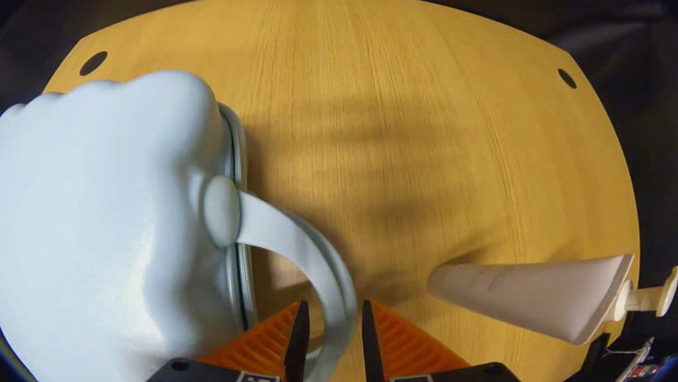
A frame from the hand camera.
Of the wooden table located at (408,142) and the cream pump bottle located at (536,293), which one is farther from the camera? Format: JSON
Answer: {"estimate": "wooden table"}
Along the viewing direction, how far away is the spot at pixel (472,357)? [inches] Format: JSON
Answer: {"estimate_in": 7.5}
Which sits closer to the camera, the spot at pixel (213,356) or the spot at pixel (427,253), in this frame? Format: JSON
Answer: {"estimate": "spot at pixel (213,356)"}
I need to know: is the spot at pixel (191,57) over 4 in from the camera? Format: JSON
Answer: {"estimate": true}
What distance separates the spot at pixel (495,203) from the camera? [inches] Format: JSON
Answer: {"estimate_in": 9.1}
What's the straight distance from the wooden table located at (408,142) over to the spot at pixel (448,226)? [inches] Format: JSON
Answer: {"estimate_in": 3.6}
